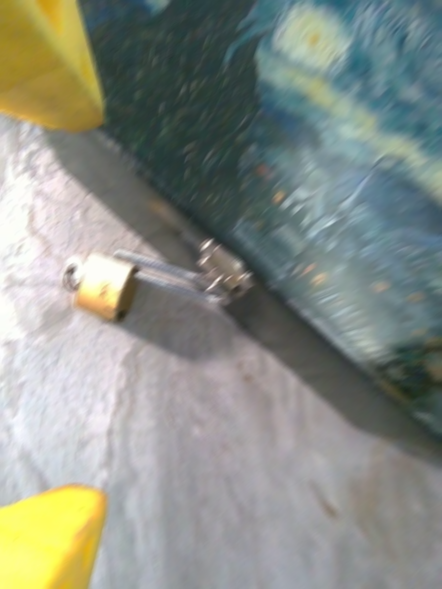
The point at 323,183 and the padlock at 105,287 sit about 11.0 centimetres from each other.
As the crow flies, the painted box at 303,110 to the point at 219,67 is 3.5 centimetres.
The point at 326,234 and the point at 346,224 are 0.9 centimetres apart.
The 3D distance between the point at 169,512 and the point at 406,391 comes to 13.1 centimetres.
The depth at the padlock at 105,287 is 17.6 centimetres.
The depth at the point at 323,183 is 12.9 centimetres.
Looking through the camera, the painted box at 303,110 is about 13.3 centimetres away.
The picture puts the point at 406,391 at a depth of 11.9 centimetres.
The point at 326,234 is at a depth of 12.6 centimetres.
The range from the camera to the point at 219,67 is 13.1 centimetres.
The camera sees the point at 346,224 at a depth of 12.8 centimetres.
